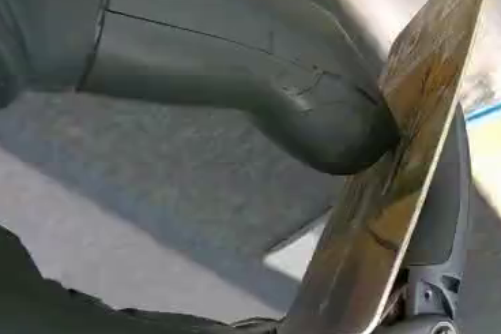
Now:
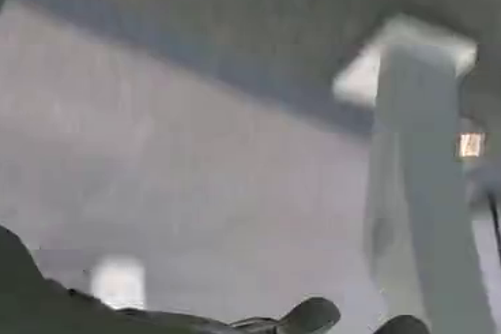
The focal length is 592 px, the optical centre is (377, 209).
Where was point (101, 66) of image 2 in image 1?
[31, 199]
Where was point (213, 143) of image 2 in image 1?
[127, 292]
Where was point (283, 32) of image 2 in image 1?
[229, 201]
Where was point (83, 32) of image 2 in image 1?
[23, 164]
